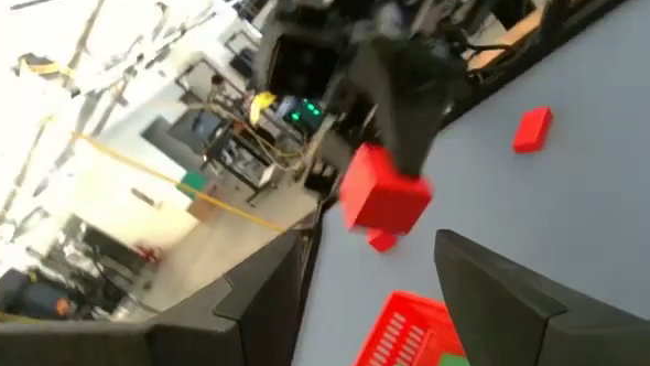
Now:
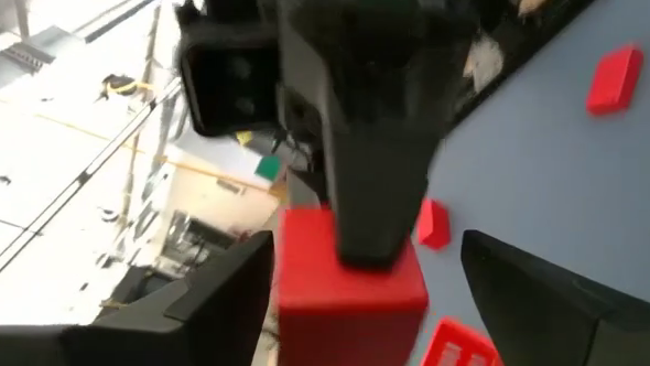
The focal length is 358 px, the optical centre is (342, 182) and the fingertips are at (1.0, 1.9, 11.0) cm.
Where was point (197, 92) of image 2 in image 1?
[275, 65]
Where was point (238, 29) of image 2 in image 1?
[316, 33]
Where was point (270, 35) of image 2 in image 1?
[334, 43]
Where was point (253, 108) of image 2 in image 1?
[305, 84]
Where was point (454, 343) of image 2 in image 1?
[400, 314]
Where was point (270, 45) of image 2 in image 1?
[332, 49]
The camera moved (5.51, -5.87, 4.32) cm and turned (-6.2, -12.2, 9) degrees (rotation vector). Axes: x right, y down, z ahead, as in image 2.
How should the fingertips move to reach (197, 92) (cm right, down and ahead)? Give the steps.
Match in image 1: (275, 65)
Lens distortion: small
Corrected for the turn = (275, 65) rotated by (6.2, 12.2, -9) degrees = (330, 30)
Disparity in x = 330 - 197 = 133 px
Pixels from centre = 330 - 342 = -12 px
Depth = (focal length * move right - pixels from centre * move ahead) / disparity = (358 * 5.51 - (-12) * 4.32) / 133 = (1972.58 - (-51.84)) / 133 = 2024.42 / 133 = 15.2 cm
Right of the camera = (x - centre x) * depth / focal length = (197 - 342) * 15.2 / 358 = -6.2 cm
Down from the camera = (y - centre y) * depth / focal length = (92 - 182) * 15.2 / 358 = -3.8 cm
Offset = (right, down, depth) - fingertips = (-6.2, -3.8, 15.2) - (1.0, 1.9, 11.0) = (-7.2, -5.7, 4.2) cm
Between the fingers? no
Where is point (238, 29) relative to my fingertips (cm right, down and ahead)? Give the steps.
Match in image 1: (316, 33)
Lens distortion: small
Corrected for the turn = (316, 33) rotated by (6.2, 12.2, -9) degrees = (365, -15)
Disparity in x = 365 - 238 = 127 px
Pixels from centre = 365 - 342 = 23 px
Depth = (focal length * move right - pixels from centre * move ahead) / disparity = (358 * 5.51 - 23 * 4.32) / 127 = (1972.58 - 99.36) / 127 = 1873.22 / 127 = 14.7 cm
Right of the camera = (x - centre x) * depth / focal length = (238 - 342) * 14.7 / 358 = -4.3 cm
Down from the camera = (y - centre y) * depth / focal length = (29 - 182) * 14.7 / 358 = -6.3 cm
Offset = (right, down, depth) - fingertips = (-4.3, -6.3, 14.7) - (1.0, 1.9, 11.0) = (-5.3, -8.2, 3.7) cm
Between the fingers? no
